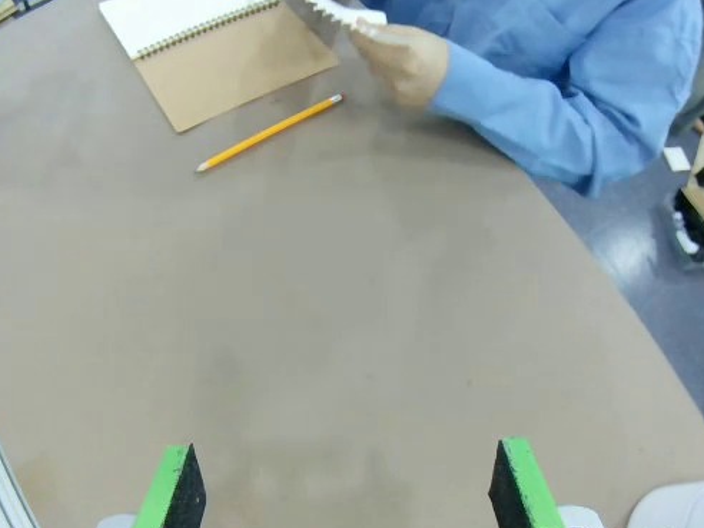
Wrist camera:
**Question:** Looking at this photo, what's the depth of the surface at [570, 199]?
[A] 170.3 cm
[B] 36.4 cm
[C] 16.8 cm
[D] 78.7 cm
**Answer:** [A]

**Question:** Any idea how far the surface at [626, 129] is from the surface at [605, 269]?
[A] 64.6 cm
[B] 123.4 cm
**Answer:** [B]

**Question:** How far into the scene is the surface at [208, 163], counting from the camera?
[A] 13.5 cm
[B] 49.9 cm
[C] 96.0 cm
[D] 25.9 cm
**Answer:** [B]

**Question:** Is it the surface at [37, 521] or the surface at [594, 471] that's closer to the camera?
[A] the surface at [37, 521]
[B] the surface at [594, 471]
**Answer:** [A]

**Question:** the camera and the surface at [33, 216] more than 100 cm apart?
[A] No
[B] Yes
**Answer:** [A]

